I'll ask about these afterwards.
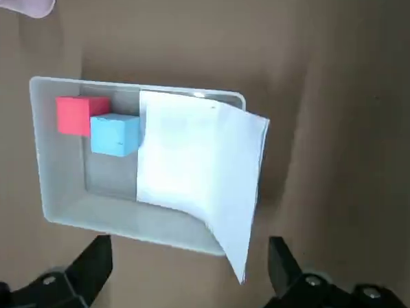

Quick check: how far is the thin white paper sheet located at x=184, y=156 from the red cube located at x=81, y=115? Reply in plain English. About 18.3 cm, straight-line.
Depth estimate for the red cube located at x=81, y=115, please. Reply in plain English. The red cube located at x=81, y=115 sits about 43.3 cm away.
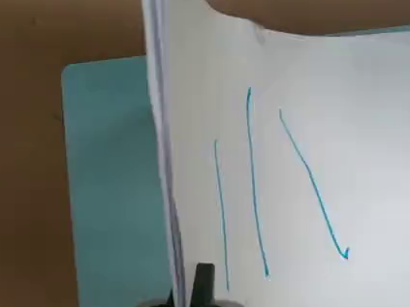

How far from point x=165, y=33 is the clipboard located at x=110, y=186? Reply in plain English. Best guess: 19.7 cm.
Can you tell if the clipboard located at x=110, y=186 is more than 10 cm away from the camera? yes
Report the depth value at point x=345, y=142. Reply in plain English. Roughly 28.0 cm.
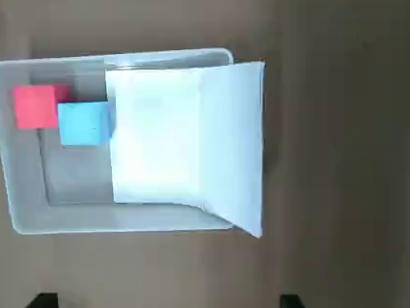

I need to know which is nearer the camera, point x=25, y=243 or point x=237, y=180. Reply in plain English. Point x=237, y=180 sits closer.
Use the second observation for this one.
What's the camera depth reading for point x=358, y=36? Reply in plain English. It's 28.0 cm away.
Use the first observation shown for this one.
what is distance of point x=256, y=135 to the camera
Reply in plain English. The depth is 28.9 cm.
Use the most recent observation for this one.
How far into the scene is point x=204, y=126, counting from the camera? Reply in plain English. It's roughly 59.3 cm from the lens.
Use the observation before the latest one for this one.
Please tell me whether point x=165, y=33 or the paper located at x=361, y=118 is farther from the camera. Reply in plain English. Probably the paper located at x=361, y=118.
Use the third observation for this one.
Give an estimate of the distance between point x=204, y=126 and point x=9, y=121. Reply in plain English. The distance is about 28.3 cm.
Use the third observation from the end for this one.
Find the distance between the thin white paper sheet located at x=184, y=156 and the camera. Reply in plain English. It's roughly 47.7 cm from the lens.
